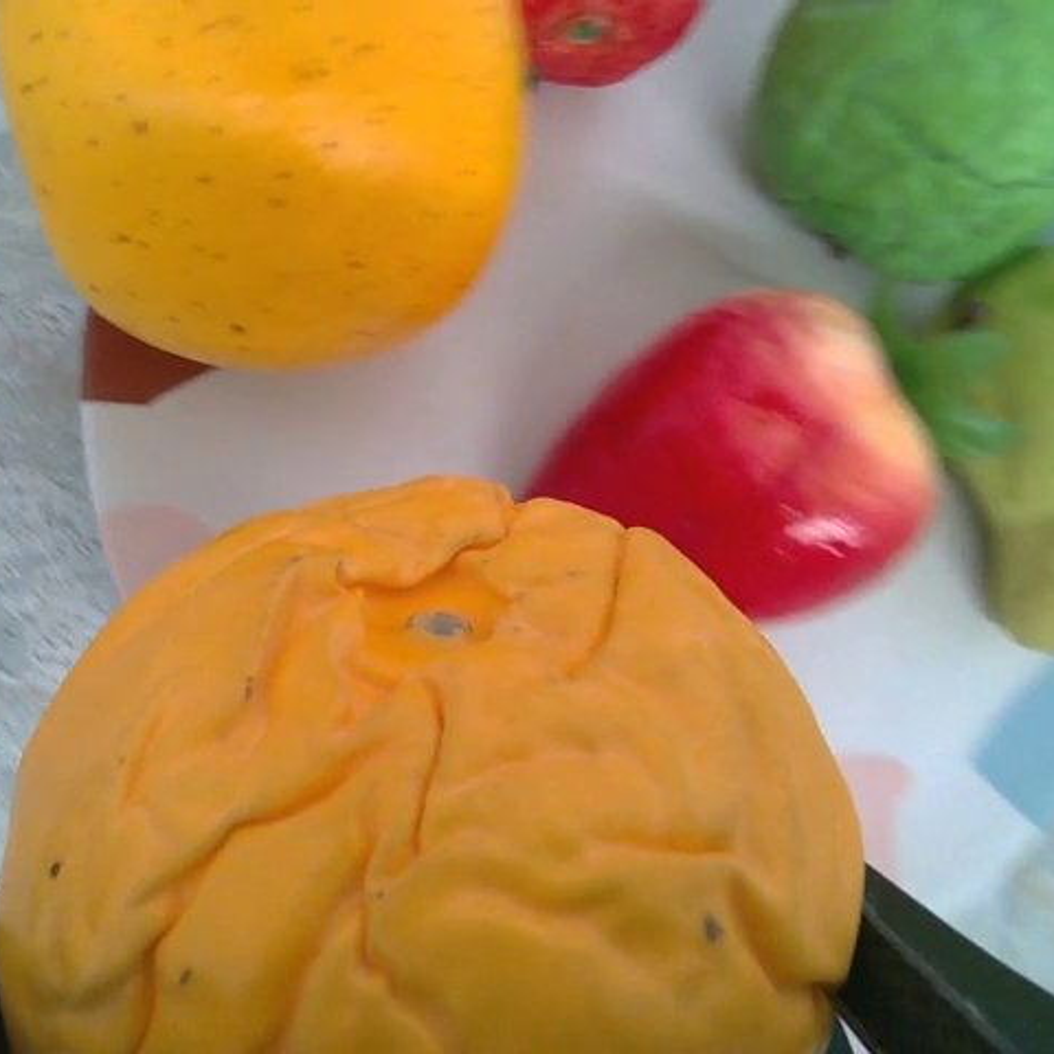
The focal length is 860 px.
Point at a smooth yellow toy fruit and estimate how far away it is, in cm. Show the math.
Position in the image: (273, 181)
Endpoints: (34, 184), (514, 184)
Apparent size = 514 - 34 = 480 px
Physical size: about 6.1 cm
Distance = focal length * physical size / apparent size = 860 * 6.1 / 480 = 10.9 cm
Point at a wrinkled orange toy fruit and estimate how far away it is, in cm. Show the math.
Position in the image: (433, 767)
Endpoints: (20, 765), (835, 765)
Apparent size = 835 - 20 = 815 px
Physical size: about 7.0 cm
Distance = focal length * physical size / apparent size = 860 * 7.0 / 815 = 7.4 cm
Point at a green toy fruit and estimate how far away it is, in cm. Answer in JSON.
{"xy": [1052, 495], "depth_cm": 16.8}
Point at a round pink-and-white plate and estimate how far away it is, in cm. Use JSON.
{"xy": [637, 225], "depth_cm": 19.2}
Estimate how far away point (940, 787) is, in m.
0.194
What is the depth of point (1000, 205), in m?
0.154
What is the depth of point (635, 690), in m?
0.073
